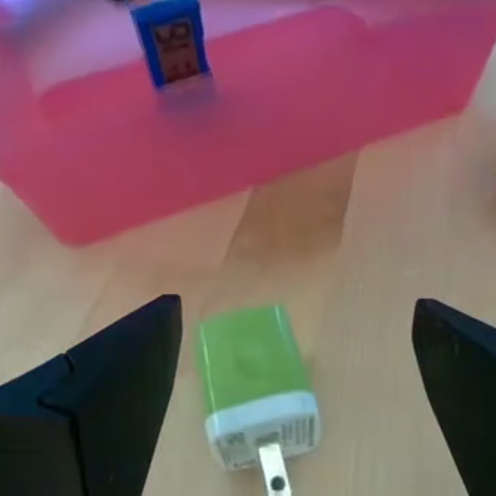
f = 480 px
If an object sitting exactly at the photo's centre swapped places with the small blue rectangular block @ (168, 23), which way would the small blue rectangular block @ (168, 23) move, right or left?
Answer: right
If the frame were rotated by two half-turns, where would the green charger block @ (257, 392) sit relative to the small blue rectangular block @ (168, 23), right or left?
Answer: right
